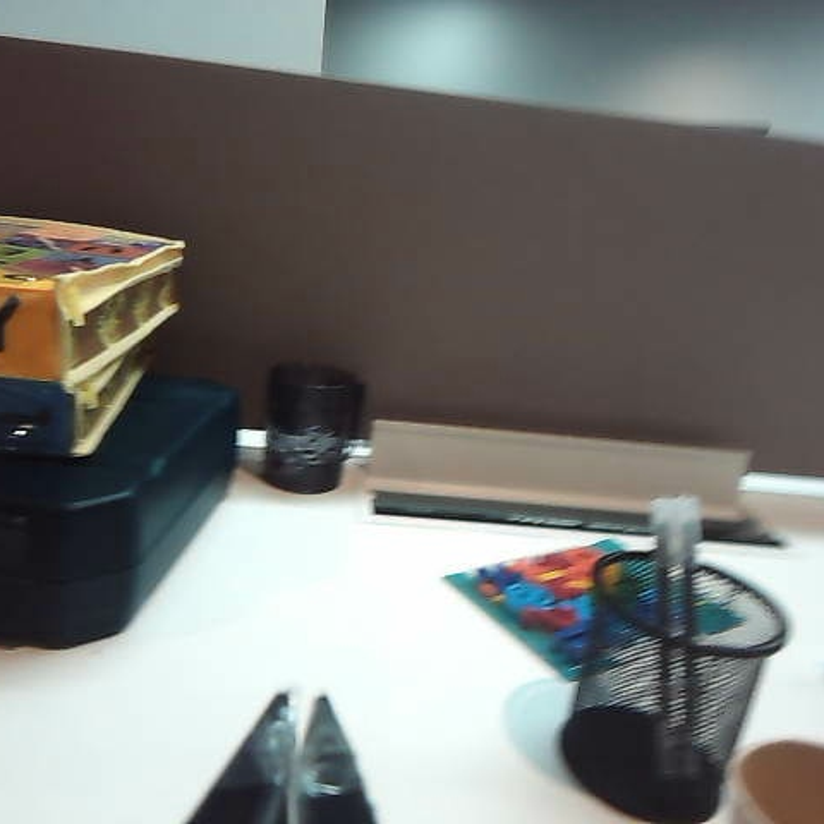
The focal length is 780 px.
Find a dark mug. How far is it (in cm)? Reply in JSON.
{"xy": [311, 428], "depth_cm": 66.9}
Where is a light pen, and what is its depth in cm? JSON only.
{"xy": [670, 593], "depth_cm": 39.7}
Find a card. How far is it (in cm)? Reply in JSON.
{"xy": [560, 593], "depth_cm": 53.8}
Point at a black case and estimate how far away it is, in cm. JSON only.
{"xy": [0, 533], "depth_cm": 41.2}
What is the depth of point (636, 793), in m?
0.37
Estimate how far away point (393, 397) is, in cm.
75.1
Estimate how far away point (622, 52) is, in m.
4.40
